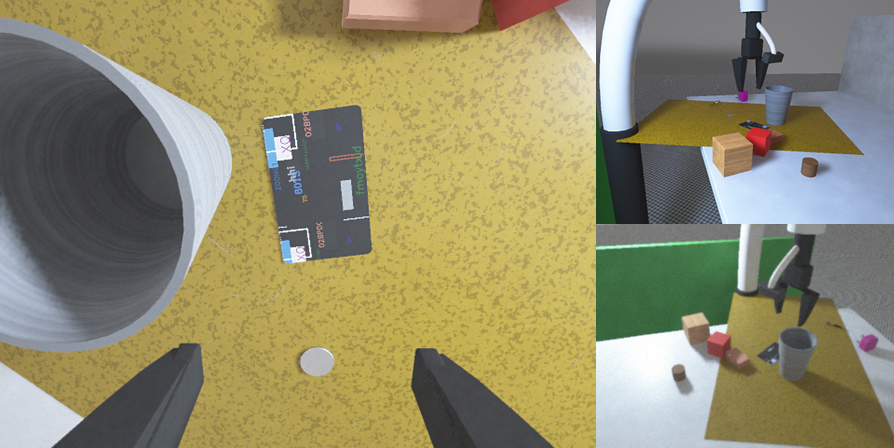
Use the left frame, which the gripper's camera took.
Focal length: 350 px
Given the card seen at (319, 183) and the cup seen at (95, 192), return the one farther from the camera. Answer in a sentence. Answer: The card sits farther back.
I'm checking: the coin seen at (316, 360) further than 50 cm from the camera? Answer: no
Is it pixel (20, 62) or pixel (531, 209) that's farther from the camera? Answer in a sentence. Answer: Pixel (531, 209), it's more distant.
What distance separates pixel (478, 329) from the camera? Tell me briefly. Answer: 22.3 cm from the camera.
